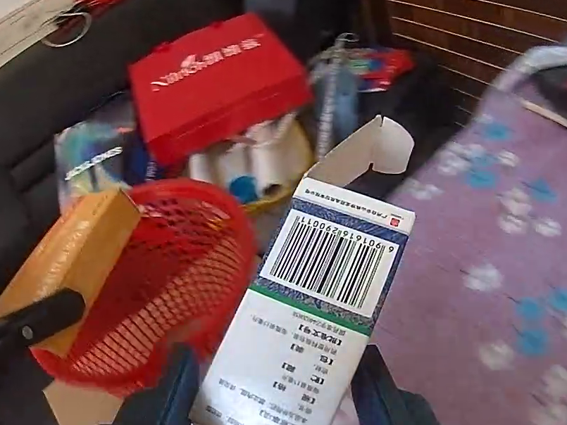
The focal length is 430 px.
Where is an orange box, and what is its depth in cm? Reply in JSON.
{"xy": [77, 253], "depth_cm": 21.8}
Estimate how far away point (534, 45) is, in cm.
69.5
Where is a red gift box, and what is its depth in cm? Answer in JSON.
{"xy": [230, 75], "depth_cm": 85.1}
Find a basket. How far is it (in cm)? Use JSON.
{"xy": [179, 234], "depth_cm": 39.5}
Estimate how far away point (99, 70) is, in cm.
100.0
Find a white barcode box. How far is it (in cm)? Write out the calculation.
Location: (277, 380)
Opposite edges: (263, 262), (377, 316)
Span in the image = sqrt((377 - 263)**2 + (316 - 262)**2) = 126 px
Real span ~ 3.1 cm
Depth = focal length * real span / span in the image = 430 * 3.1 / 126 = 10.6 cm
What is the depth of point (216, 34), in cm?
94.8
